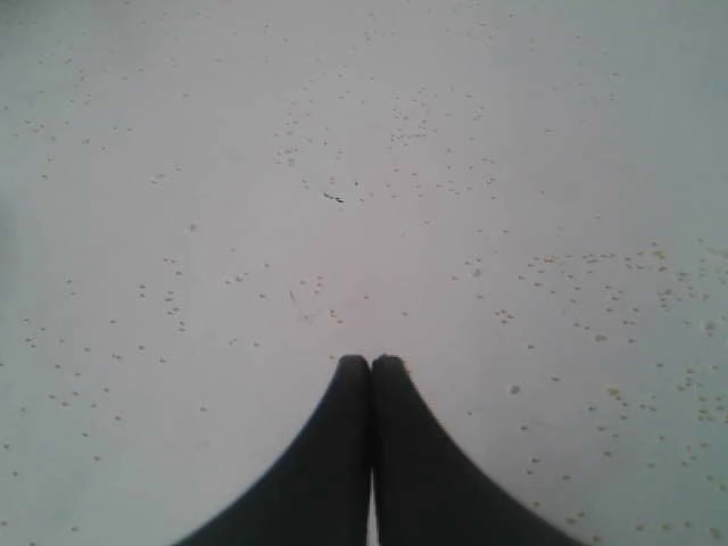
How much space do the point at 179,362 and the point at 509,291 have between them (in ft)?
0.52

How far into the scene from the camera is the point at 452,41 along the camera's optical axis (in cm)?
41.9

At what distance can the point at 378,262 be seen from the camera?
0.947 ft

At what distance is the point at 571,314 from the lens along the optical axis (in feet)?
0.84

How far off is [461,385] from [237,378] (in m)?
0.10

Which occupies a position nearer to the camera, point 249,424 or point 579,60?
point 249,424

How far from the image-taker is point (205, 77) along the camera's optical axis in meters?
0.42

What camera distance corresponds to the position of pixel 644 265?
0.885 ft

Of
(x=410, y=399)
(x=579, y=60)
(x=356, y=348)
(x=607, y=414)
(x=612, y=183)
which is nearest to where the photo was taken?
(x=410, y=399)

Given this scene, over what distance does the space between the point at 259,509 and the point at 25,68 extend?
50.8 centimetres

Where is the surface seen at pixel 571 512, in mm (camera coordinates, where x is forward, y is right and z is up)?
(203, 75, -95)

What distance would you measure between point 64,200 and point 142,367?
14.6 centimetres

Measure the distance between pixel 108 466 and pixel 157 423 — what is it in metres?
0.02

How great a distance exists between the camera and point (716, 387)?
22.8 cm

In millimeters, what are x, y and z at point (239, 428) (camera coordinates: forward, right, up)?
(237, -52, -76)

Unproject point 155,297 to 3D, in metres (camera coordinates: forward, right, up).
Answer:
(0.289, -0.106, -0.026)

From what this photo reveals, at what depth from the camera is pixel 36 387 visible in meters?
0.26

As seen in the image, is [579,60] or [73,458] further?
[579,60]

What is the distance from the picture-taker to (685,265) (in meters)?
0.27

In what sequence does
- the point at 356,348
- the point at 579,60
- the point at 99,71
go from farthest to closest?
the point at 99,71 → the point at 579,60 → the point at 356,348

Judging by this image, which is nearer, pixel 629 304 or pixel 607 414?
pixel 607 414

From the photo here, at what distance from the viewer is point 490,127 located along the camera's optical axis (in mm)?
350

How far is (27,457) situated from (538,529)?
24.8 cm
